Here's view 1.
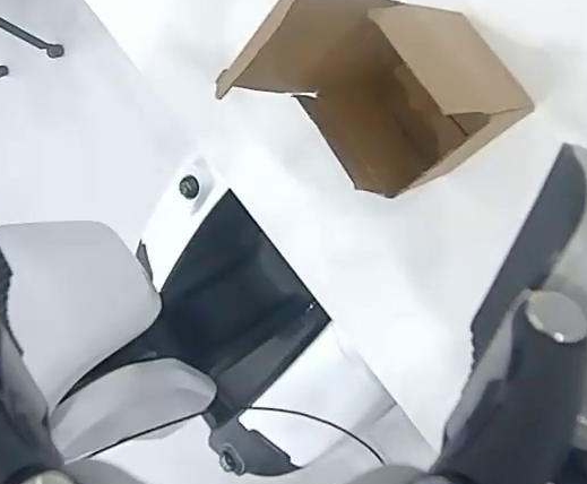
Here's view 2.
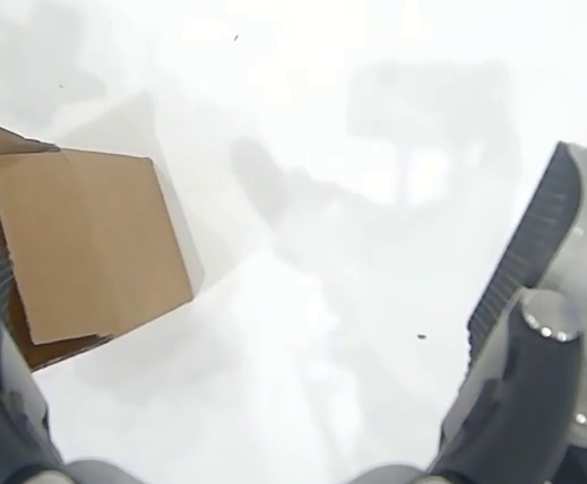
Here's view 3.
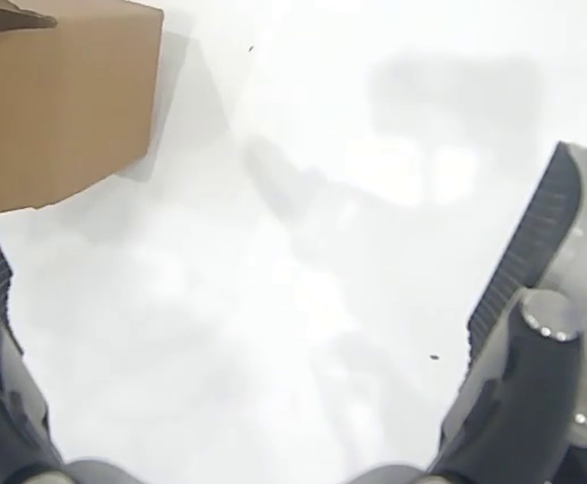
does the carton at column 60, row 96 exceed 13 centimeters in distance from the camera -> Yes.
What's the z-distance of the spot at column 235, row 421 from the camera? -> 29.4 centimeters.
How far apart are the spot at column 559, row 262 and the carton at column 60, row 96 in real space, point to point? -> 19.8 centimeters.
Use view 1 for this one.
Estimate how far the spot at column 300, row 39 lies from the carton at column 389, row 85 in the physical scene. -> 11.5 centimeters.
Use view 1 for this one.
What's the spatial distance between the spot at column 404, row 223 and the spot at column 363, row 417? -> 66.0 centimeters.
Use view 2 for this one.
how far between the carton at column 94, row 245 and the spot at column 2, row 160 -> 5.1 centimeters.
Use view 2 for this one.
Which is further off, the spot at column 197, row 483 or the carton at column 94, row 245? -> The spot at column 197, row 483.
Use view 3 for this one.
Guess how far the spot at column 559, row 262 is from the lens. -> 8.1 centimeters.
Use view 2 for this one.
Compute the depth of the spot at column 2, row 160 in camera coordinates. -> 18.2 centimeters.
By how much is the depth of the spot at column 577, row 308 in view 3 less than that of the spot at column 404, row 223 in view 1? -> 34.5 centimeters.
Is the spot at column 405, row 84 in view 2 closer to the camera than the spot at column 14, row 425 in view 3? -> No.
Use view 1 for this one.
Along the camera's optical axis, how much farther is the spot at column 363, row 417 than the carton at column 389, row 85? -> 63.3 centimeters.
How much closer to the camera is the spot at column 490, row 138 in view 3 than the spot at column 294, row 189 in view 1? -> 23.1 centimeters.
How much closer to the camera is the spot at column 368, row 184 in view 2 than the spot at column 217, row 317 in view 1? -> 75.8 centimeters.
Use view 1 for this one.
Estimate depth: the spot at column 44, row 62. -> 198.6 centimeters.
